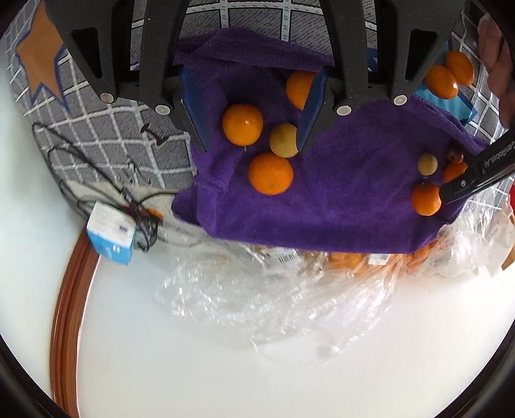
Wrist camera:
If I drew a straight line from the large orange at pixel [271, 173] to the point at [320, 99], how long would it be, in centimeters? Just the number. 10.1
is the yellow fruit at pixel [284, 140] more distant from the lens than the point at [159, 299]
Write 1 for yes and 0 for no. 0
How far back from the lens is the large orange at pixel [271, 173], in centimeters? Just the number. 16.7
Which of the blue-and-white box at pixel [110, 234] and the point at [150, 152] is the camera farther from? blue-and-white box at pixel [110, 234]
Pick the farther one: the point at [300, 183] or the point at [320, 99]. point at [300, 183]
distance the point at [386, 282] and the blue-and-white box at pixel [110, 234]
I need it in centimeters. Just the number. 49.8
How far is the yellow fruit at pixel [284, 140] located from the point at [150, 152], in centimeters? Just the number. 13.5
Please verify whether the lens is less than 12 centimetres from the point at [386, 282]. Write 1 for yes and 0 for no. 0
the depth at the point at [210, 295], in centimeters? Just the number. 27.6
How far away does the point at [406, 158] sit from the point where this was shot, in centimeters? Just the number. 16.0
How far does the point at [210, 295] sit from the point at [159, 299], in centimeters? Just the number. 9.6
